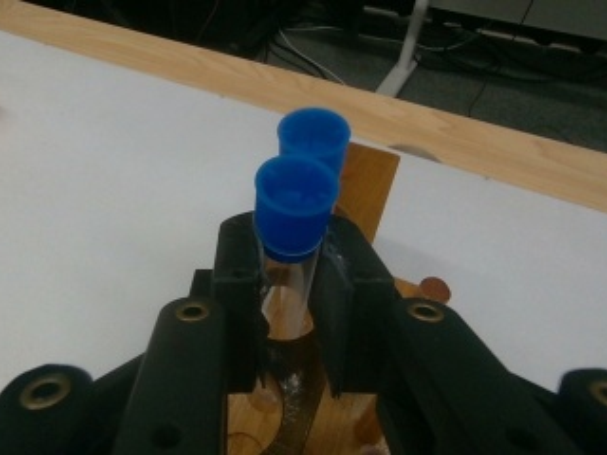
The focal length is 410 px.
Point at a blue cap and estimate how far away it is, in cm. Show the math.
Position in the image: (296, 182)
Edges: (296, 156), (296, 260)
Size in pixels = 260 - 156 = 104 px
Real size ≈ 1.9 cm
Distance = focal length · real size / size in pixels = 410 · 1.9 / 104 = 7.5 cm
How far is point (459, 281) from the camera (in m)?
0.214
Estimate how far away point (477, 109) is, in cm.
141.4
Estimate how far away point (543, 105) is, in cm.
142.5
